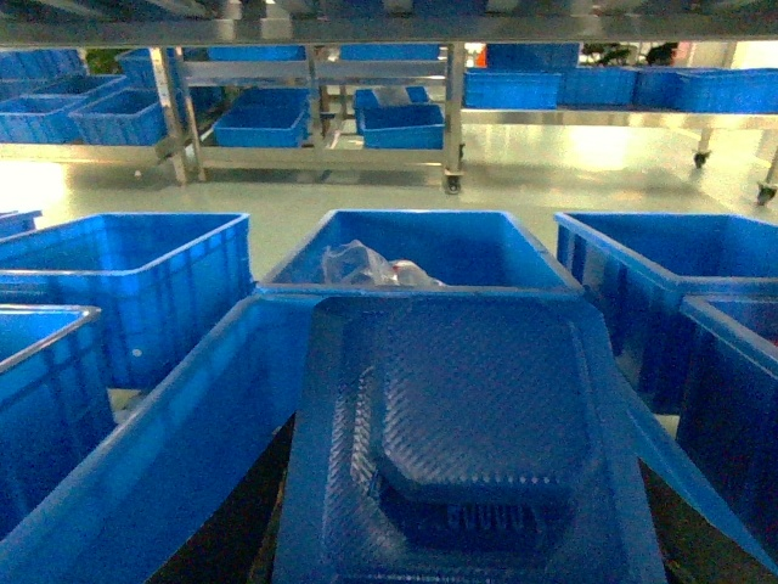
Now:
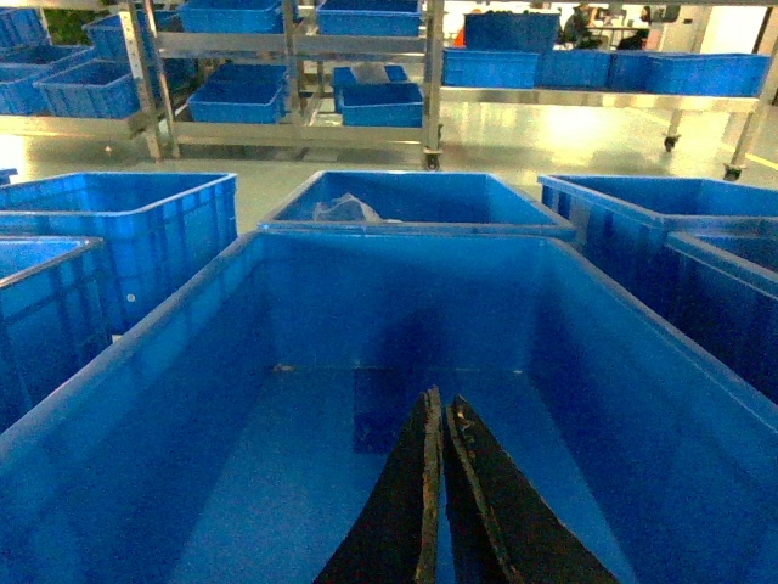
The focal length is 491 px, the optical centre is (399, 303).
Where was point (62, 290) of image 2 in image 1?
[56, 368]
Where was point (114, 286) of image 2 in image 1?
[120, 341]
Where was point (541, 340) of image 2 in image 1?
hidden
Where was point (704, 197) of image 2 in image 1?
[729, 236]
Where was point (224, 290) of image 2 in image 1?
[211, 374]
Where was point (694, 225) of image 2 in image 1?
[711, 288]
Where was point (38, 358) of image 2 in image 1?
[28, 440]
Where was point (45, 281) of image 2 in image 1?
[38, 363]
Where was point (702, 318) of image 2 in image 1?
[719, 394]
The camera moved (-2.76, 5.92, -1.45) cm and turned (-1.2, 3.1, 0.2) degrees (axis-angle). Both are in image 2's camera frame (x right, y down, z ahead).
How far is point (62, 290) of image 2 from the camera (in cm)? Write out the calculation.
Match in image 1: (56, 368)
Lens distortion: small
With the camera's turn undone = (56, 368) rotated by (1.2, -3.1, -0.2) degrees = (16, 361)
Shift in y = 361 − 290 = 71 px
Pixels from centre = 361 − 303 = 58 px
Depth = (focal length × move down − pixels from centre × move ahead) ÷ shift = (491 × 5.92 − 58 × (-1.45)) ÷ 71 = (2906.72 − (-84.1)) ÷ 71 = 2990.82 ÷ 71 = 42.1 cm
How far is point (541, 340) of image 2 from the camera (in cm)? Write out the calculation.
Match in image 1: hidden, so can't triangulate
Depth by eye ≈ 50.1 cm
